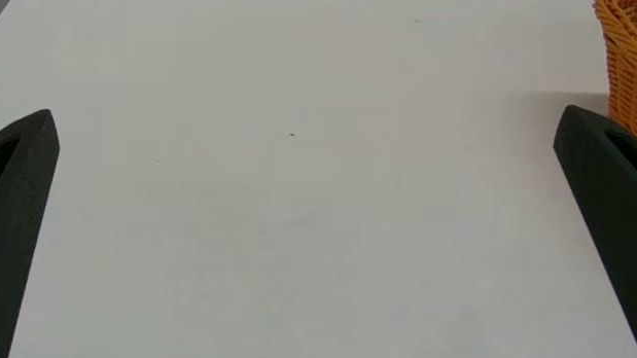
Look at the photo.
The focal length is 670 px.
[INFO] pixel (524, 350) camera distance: 346 mm
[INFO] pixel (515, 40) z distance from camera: 581 mm
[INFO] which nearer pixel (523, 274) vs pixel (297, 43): Pixel (523, 274)
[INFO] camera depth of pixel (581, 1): 654 mm
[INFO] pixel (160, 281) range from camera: 345 mm
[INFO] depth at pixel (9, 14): 515 mm
